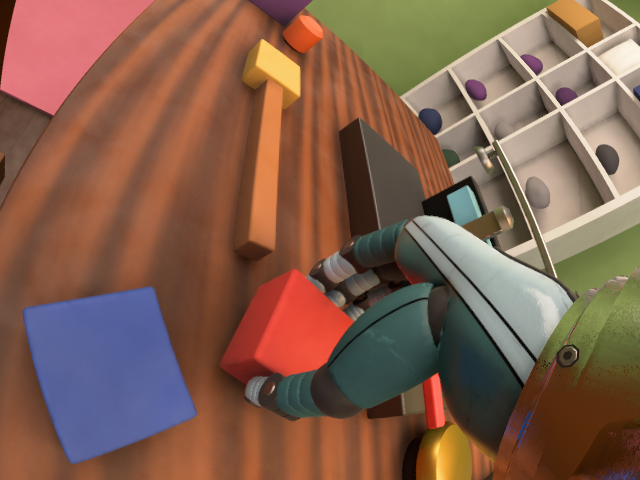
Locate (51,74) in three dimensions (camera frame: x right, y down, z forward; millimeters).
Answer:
(-903, -557, 759)

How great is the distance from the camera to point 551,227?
130.3cm

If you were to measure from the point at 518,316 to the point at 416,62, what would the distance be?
285.7 centimetres

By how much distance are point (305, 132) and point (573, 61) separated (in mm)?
1798

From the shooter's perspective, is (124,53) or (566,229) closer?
(124,53)

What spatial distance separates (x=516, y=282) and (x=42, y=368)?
0.128 meters

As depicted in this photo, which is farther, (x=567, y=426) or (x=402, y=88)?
(x=402, y=88)

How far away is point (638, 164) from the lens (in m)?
1.015

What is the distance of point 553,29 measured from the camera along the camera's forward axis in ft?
4.474

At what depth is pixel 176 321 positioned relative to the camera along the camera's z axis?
0.457 ft

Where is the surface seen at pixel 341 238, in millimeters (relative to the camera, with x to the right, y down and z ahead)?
(17, -1, 266)

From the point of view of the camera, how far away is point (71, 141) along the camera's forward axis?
0.417 ft

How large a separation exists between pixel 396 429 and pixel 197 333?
0.169 m

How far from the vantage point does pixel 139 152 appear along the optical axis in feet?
0.515

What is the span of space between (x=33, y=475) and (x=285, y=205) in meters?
0.213

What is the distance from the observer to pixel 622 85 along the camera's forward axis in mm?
954

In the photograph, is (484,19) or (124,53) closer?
(124,53)

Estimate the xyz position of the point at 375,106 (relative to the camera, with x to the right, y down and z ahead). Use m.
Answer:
(0.088, -0.211, 0.492)

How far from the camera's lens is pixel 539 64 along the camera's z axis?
1.437 m

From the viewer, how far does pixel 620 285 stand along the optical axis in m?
0.042

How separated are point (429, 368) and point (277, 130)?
0.649 ft

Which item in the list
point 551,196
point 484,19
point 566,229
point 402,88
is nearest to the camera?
point 566,229

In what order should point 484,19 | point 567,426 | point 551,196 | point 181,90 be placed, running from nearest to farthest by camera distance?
point 567,426 < point 181,90 < point 551,196 < point 484,19
